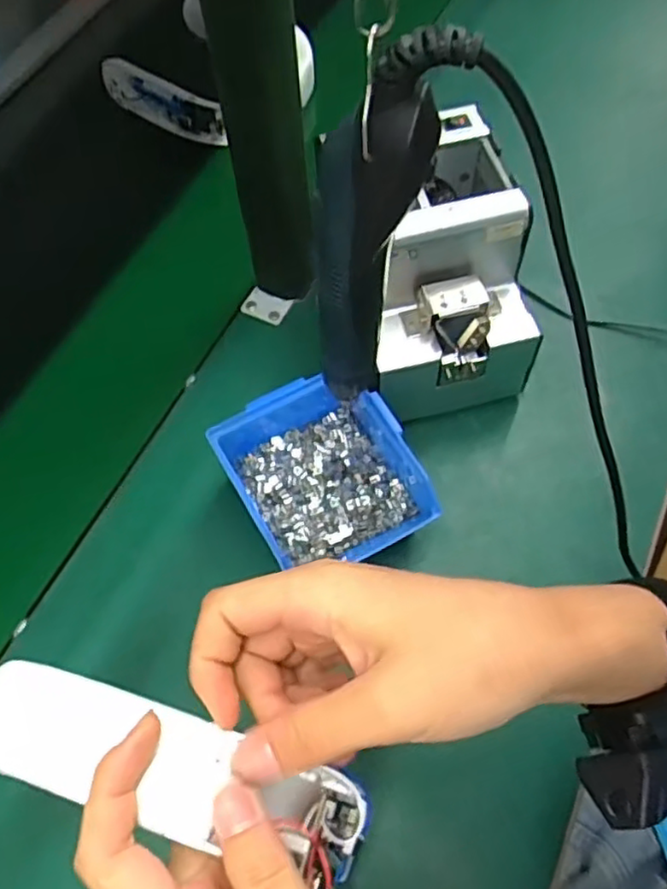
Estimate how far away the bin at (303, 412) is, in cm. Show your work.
Edge pixels: (279, 387), (372, 557)
Physical size ~ 14.2 cm
Apparent size = sqrt((372 - 279)**2 + (557 - 387)**2) = 194 px
Focal length ~ 680 px
Depth = focal length * physical size / apparent size = 680 * 14.2 / 194 = 49.8 cm
